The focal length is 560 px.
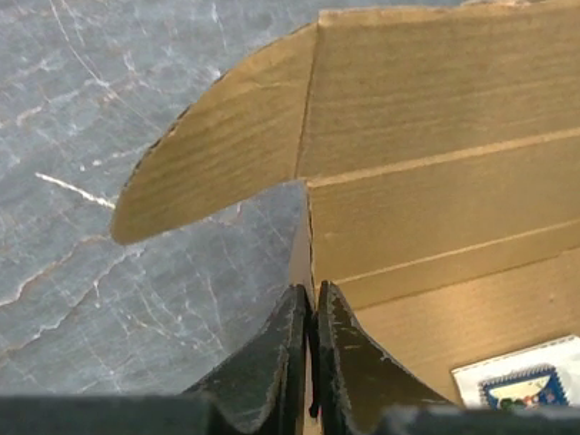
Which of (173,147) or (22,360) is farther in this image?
(22,360)

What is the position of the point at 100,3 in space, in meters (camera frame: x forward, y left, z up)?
(0.310, 0.102, 0.116)

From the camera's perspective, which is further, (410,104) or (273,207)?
(273,207)

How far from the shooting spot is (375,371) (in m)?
0.089

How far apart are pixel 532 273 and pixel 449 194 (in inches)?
5.28

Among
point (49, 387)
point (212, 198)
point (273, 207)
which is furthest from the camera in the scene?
point (273, 207)

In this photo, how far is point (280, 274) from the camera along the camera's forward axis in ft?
0.873

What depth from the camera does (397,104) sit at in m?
0.110

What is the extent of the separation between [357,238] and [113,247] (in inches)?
5.43

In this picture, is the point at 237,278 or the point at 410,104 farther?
the point at 237,278

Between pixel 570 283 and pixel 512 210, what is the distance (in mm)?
106

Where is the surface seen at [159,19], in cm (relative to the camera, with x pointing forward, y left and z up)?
(31.0, 7.1, 10.8)

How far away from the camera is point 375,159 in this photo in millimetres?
128

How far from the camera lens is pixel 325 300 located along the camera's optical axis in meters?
0.132

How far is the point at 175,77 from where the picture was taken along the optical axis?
0.298m

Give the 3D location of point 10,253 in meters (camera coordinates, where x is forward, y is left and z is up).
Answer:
(0.259, 0.126, -0.016)

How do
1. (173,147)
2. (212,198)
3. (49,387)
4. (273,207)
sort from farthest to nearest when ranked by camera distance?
(273,207)
(49,387)
(212,198)
(173,147)

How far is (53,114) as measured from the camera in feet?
0.934

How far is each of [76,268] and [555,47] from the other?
220mm

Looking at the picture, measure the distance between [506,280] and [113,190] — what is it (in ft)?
0.637

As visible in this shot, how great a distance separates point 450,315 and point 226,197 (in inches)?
6.69

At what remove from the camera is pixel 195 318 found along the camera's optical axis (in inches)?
10.04

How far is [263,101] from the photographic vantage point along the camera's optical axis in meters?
0.099
